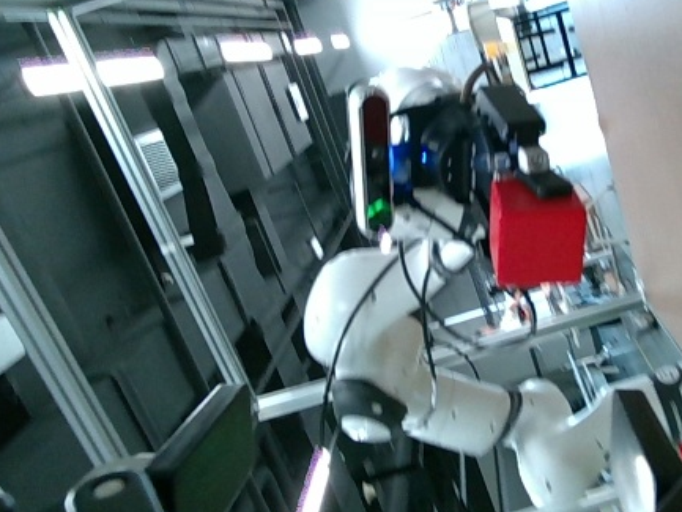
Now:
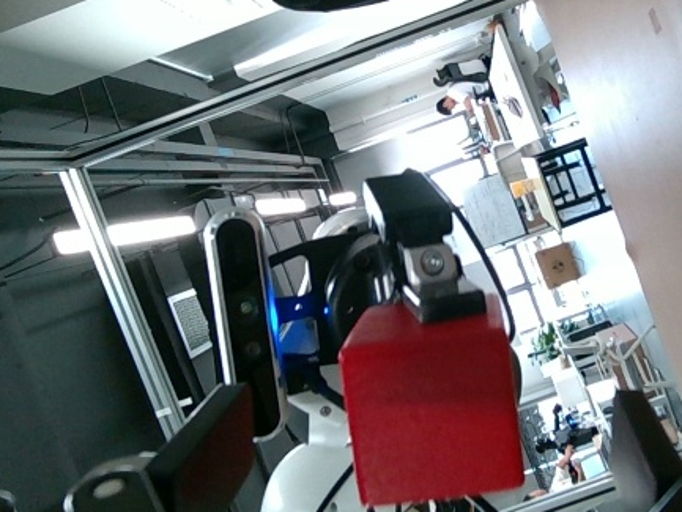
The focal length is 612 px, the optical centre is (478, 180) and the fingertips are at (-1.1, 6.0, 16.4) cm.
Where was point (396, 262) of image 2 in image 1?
[508, 151]
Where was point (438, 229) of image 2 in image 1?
[536, 134]
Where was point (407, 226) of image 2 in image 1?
[520, 131]
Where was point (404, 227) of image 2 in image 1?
[518, 132]
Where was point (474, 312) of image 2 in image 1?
[567, 195]
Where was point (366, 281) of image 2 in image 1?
[463, 146]
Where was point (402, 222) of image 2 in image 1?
[517, 129]
